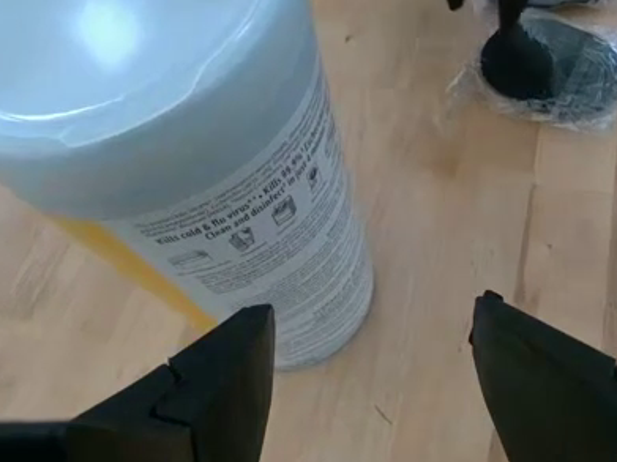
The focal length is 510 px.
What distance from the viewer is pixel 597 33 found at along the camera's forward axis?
354mm

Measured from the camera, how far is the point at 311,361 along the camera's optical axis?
0.285 m

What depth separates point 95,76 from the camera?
12.6 cm

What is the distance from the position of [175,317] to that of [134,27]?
0.221 m

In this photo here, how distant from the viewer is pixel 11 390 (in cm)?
32.3

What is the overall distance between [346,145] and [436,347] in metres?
0.152

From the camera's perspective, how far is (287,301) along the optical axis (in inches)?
8.25

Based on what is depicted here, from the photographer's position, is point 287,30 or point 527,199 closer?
point 287,30

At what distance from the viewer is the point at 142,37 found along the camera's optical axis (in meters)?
0.129

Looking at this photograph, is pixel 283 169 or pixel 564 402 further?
pixel 283 169

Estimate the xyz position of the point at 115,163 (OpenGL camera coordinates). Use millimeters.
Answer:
(-46, 16, -122)

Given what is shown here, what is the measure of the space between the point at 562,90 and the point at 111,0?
299mm

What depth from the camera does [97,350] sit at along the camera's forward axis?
323 millimetres

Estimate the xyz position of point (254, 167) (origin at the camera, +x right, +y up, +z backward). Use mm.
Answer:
(-15, 17, -140)

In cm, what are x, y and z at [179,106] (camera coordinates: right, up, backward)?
(-3.0, 2.8, -11.7)

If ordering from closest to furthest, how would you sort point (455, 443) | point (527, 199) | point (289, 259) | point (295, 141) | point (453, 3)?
1. point (295, 141)
2. point (289, 259)
3. point (455, 443)
4. point (527, 199)
5. point (453, 3)

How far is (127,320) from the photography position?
32.9cm

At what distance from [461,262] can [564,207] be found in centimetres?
7.1

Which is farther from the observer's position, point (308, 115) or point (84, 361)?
point (84, 361)

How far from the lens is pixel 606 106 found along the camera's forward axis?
0.325m

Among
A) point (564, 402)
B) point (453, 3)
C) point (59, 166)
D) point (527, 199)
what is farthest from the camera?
point (453, 3)

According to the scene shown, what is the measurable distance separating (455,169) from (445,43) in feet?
0.377

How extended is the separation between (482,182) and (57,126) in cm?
26.2
